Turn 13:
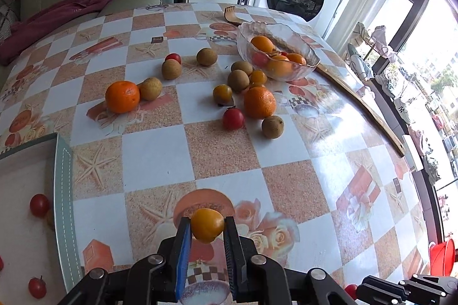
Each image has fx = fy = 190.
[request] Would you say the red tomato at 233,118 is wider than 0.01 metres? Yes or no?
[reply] yes
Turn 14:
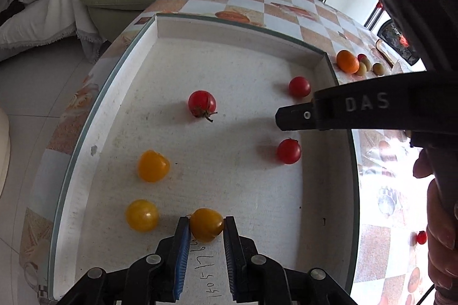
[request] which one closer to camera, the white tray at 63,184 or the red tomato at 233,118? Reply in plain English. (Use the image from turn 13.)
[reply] the white tray
